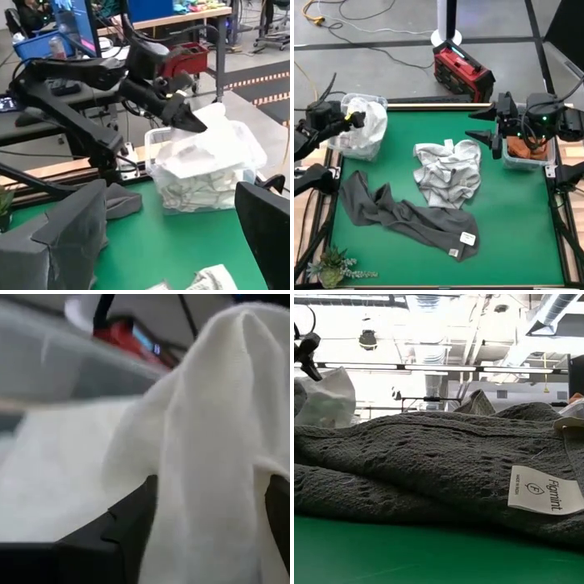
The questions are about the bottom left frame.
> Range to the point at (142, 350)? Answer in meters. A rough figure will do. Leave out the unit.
1.21
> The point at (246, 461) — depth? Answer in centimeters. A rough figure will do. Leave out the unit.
9
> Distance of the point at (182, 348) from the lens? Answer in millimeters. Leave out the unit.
2031
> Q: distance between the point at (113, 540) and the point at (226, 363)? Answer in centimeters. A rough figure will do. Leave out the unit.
7
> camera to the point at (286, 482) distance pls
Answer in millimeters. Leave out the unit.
88
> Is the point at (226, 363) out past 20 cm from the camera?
No
